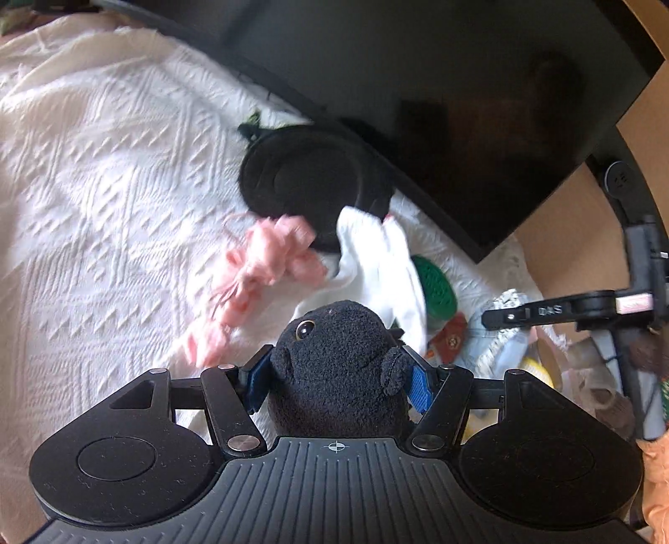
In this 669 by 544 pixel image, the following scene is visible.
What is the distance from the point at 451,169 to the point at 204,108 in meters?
0.250

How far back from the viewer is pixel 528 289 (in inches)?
17.78

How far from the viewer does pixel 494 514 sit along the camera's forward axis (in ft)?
0.125

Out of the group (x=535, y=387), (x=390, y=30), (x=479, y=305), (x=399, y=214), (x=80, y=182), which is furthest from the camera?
(x=479, y=305)

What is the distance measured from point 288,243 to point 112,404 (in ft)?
0.455

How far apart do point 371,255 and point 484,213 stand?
15.8 centimetres

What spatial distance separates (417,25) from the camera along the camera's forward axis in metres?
0.227

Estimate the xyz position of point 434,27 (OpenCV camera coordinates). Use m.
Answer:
(0.096, -0.244, 0.224)

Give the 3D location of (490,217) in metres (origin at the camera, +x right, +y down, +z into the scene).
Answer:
(0.170, -0.064, 0.312)

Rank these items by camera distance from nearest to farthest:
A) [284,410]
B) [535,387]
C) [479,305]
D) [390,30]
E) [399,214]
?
1. [535,387]
2. [284,410]
3. [390,30]
4. [399,214]
5. [479,305]

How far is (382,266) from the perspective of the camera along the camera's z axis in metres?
0.242

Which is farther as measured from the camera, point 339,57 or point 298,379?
point 339,57

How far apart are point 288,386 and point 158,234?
0.153m

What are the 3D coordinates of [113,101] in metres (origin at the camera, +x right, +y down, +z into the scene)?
(-0.185, -0.145, 0.178)

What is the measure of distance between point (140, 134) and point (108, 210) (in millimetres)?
67

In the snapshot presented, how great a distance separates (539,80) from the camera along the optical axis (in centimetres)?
22.1

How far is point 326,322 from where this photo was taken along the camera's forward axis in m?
0.125

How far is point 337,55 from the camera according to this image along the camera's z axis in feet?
0.863

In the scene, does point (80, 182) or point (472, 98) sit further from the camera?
point (472, 98)

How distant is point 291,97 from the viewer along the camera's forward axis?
29.9cm

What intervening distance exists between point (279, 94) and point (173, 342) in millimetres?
274

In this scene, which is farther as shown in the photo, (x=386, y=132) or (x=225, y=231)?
(x=386, y=132)

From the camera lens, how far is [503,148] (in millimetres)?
272
